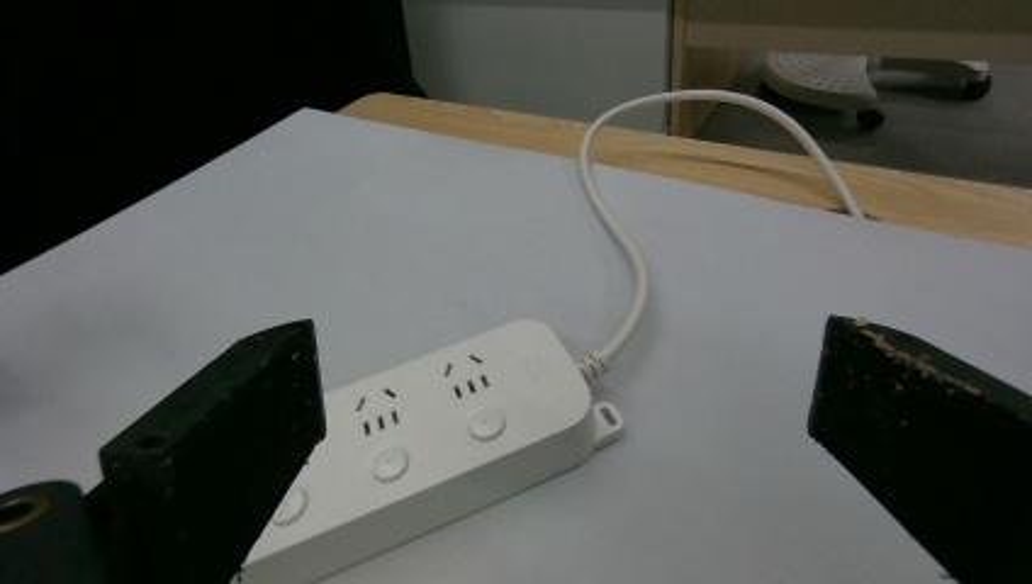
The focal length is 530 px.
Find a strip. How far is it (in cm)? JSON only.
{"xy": [427, 439], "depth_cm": 21.8}
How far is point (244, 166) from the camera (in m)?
0.513
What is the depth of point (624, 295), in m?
0.303
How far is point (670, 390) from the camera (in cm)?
25.3
